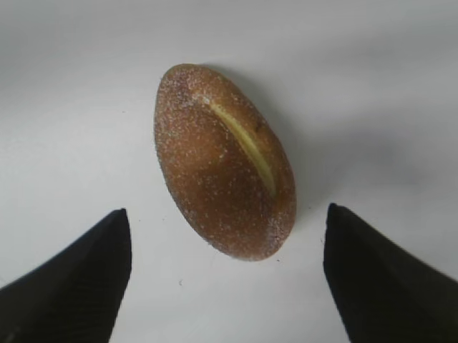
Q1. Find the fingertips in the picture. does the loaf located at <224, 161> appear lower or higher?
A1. higher

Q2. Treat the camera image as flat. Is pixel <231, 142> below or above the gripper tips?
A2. above

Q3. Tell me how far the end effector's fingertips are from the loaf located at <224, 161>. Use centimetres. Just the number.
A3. 5

